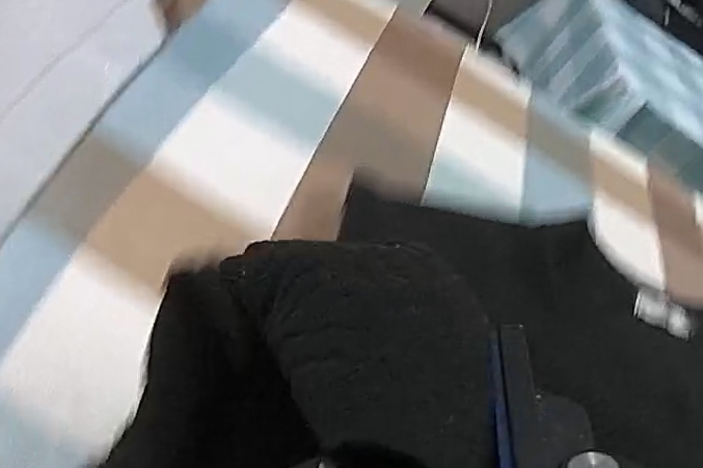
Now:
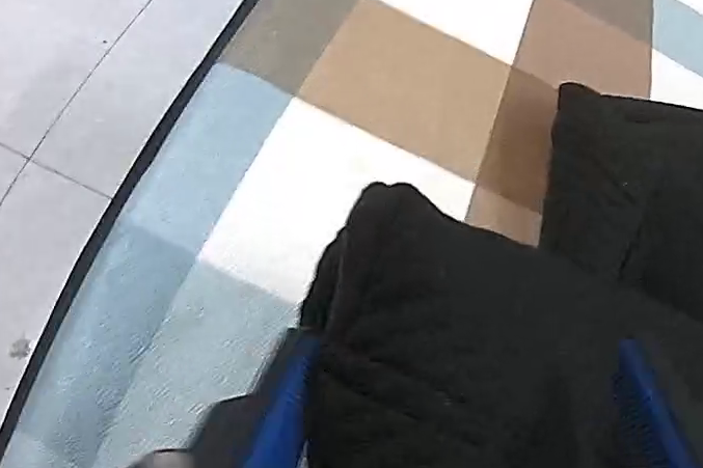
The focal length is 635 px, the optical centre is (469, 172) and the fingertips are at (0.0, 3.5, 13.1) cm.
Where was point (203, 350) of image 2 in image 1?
out of view
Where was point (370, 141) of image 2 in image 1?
[133, 298]
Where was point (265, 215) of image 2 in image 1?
[40, 357]
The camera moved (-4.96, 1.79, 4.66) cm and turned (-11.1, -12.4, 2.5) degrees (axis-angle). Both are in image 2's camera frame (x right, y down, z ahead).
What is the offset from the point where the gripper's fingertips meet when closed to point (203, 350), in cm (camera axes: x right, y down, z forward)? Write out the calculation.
Same point in image 1: out of view, so can't triangulate
Estimated depth ≈ 16.4 cm
Right of the camera ≈ -7.6 cm
Down from the camera ≈ 5.1 cm
Offset = (right, down, depth) - fingertips = (-7.6, 5.1, 16.4) - (0.0, 3.5, 13.1) = (-7.6, 1.6, 3.3) cm
If I closed now, would that point be between the fingertips? no
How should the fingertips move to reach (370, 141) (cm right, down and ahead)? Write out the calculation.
Same point in image 1: (133, 298)
Lens distortion: too large to triangulate
Estimated depth ≈ 23.0 cm
Right of the camera = (x - centre x) × depth / focal length = (370 - 469) × 23.0 / 635 = -3.6 cm
Down from the camera = (y - centre y) × depth / focal length = (141 - 172) × 23.0 / 635 = -1.1 cm
Offset = (right, down, depth) - fingertips = (-3.6, -1.1, 23.0) - (0.0, 3.5, 13.1) = (-3.6, -4.6, 9.9) cm
If I closed now, would that point be between the fingertips? no
